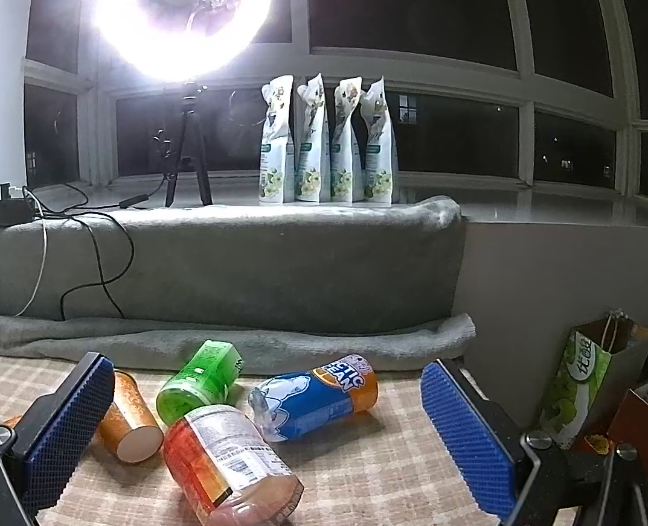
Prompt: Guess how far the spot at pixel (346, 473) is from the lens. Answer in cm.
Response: The camera is 30.6 centimetres from the spot at pixel (346, 473).

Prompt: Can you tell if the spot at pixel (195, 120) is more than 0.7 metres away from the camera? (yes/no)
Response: No.

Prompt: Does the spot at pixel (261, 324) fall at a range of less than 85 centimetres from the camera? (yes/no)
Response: Yes.

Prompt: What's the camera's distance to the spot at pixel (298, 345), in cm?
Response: 45.5 centimetres from the camera.

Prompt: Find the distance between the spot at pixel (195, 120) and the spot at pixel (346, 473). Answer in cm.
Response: About 51.3 centimetres.

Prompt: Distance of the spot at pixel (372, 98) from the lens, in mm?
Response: 630 millimetres or so.

